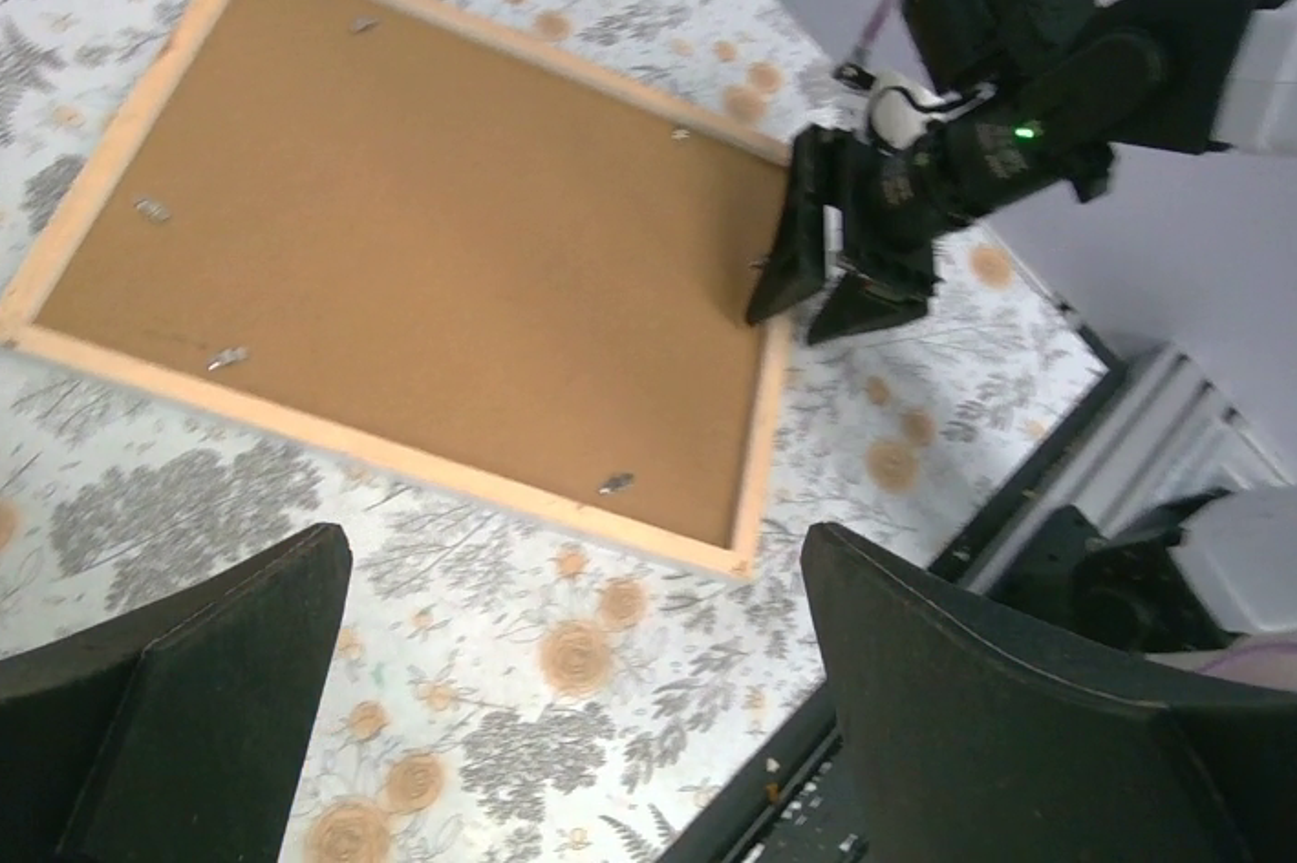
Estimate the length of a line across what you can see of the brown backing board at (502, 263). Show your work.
True size: about 44.9 cm
Opposite edges: (107, 135), (785, 356)
Apparent size = sqrt((785 - 107)^2 + (356 - 135)^2) = 713 px
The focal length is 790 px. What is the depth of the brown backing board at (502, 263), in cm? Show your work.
Distance from the camera = focal length * true size / apparent size = 790 * 44.9 / 713 = 49.7 cm
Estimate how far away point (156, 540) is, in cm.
40.4
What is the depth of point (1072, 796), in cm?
6.8
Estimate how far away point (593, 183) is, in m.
0.549
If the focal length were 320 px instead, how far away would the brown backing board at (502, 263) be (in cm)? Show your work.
Distance from the camera = focal length * true size / apparent size = 320 * 44.9 / 713 = 20.2 cm
